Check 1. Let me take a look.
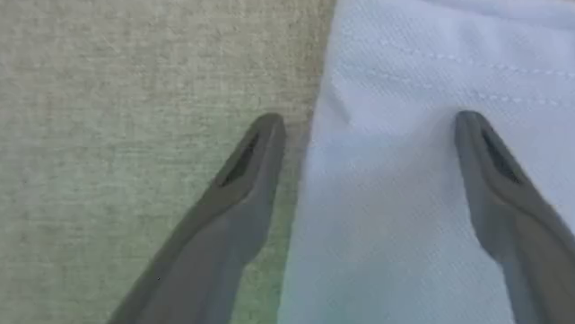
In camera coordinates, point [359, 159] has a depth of 108 millimetres.
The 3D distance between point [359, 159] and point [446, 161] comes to 21 millimetres.
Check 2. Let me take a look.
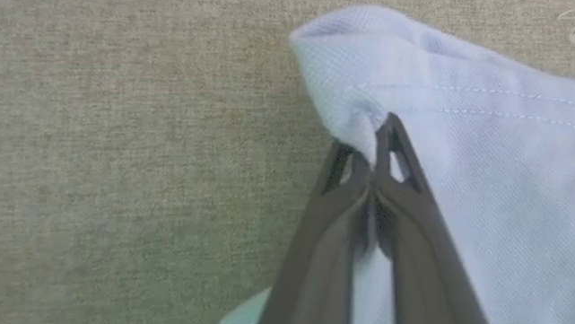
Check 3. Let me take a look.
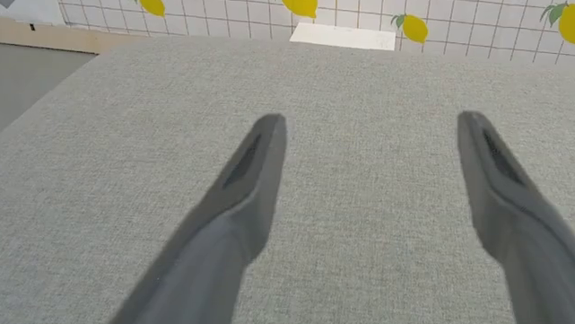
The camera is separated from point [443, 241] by 254 millimetres.
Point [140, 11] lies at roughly 1053 millimetres from the camera.
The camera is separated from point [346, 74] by 403 millimetres.
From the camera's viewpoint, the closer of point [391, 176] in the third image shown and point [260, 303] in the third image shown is point [260, 303] in the third image shown.
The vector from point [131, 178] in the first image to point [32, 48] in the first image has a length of 39 millimetres.
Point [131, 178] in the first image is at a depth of 108 millimetres.
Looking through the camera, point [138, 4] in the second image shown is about 135 millimetres away.
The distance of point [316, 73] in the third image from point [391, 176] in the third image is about 151 millimetres.
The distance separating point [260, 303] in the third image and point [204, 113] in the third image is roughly 179 millimetres.
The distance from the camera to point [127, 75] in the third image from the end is 106 millimetres.
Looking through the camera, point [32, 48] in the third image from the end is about 109 millimetres away.
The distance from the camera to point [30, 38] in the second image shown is 133 millimetres.
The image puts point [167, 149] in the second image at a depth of 134 millimetres.
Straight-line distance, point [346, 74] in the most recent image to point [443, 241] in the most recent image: 200 millimetres.
